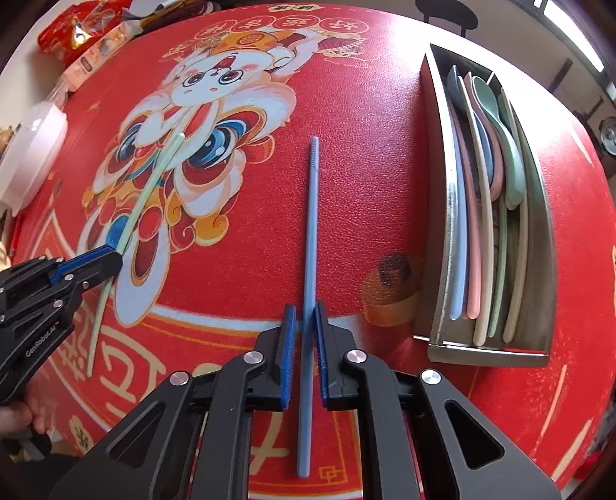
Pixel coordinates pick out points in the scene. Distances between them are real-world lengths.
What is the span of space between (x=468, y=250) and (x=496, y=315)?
49 mm

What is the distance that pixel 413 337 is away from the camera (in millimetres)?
120

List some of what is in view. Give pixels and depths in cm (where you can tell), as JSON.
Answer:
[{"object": "blue chopstick", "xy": [311, 230], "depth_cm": 13.8}, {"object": "steel utensil tray", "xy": [539, 215]}]

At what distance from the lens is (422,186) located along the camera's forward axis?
0.471ft

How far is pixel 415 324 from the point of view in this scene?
123 millimetres

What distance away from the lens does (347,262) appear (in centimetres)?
13.5

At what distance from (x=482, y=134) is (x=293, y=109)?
15.6 centimetres

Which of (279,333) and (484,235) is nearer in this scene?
(279,333)

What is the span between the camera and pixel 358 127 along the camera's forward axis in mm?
159

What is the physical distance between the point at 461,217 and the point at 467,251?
2.2 cm

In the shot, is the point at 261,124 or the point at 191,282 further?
the point at 261,124

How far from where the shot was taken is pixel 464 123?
0.492 ft

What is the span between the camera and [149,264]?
0.468 ft

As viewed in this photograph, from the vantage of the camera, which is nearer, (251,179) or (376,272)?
(376,272)

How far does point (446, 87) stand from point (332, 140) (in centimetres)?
14.1

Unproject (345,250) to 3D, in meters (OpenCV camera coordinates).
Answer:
(0.024, -0.003, 0.136)

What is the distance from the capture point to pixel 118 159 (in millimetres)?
174

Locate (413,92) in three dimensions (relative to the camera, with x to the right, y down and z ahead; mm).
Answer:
(104, -155, 169)
